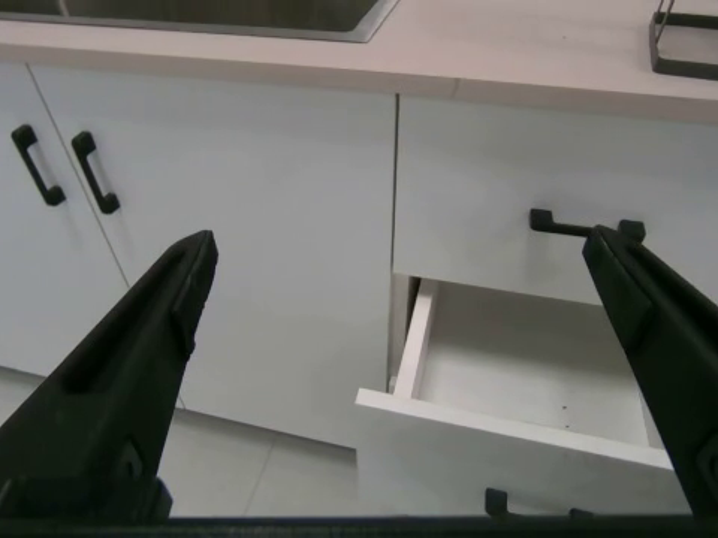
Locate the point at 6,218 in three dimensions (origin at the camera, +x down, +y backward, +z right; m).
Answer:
(-0.068, -0.674, -0.478)

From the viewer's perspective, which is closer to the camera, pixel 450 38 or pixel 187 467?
pixel 450 38

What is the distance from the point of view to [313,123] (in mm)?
461

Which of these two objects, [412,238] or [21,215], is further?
[21,215]

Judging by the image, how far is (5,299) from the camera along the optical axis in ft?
2.646

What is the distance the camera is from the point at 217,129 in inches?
19.42

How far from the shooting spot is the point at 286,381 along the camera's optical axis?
741 mm

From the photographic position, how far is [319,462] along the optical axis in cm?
91.6

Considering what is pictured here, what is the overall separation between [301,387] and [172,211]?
0.322 m

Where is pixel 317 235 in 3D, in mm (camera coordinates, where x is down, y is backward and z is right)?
(-37, -546, -45)

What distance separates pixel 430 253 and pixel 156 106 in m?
0.316

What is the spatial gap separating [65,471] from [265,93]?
1.423 ft

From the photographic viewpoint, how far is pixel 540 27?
0.504 metres

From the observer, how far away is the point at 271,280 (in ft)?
2.001

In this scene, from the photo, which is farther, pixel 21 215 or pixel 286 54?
pixel 21 215

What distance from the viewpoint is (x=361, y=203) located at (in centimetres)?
50.5

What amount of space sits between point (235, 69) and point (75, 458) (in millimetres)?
423
